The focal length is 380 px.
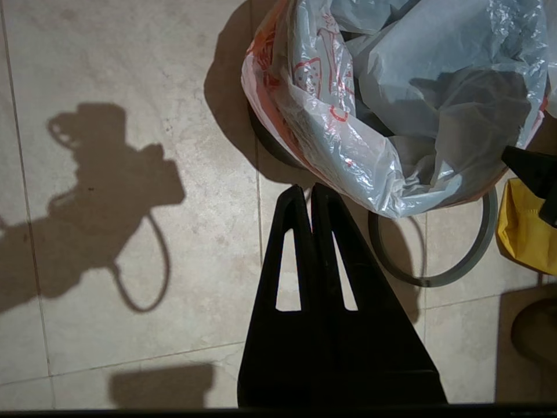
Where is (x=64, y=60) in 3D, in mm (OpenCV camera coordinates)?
(-275, -191, 480)

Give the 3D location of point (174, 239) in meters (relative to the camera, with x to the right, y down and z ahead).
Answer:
(-0.150, 0.044, 0.540)

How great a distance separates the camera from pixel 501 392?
740mm

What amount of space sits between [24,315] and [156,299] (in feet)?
0.558

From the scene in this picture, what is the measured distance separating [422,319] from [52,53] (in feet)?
2.271

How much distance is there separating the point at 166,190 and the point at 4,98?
22.5cm

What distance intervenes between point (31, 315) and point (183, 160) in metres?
0.290

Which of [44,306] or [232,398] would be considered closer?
[44,306]

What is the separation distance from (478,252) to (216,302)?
18.36 inches

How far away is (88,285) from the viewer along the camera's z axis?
51.3 cm

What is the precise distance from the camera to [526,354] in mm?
700

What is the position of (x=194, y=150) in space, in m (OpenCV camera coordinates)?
(-0.120, -0.083, 0.540)

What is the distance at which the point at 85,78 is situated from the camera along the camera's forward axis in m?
0.489

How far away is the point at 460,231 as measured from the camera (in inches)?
26.11

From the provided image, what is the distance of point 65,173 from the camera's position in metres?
0.493

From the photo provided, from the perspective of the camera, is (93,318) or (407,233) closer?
(93,318)

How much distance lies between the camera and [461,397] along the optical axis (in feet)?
2.333

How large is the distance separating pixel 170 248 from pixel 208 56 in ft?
0.904

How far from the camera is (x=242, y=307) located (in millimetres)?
580

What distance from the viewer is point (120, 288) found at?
525 mm

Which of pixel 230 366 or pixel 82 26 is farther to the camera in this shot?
pixel 230 366
